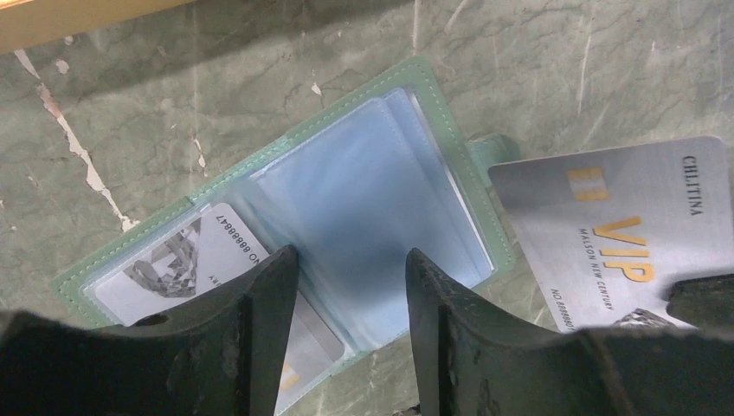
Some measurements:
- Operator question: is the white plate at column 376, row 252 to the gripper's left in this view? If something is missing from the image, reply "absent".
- absent
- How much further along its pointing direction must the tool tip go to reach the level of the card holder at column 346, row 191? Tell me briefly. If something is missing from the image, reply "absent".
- Estimated 0.014 meters.
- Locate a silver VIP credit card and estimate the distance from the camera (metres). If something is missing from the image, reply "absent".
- column 623, row 224, 0.102 meters
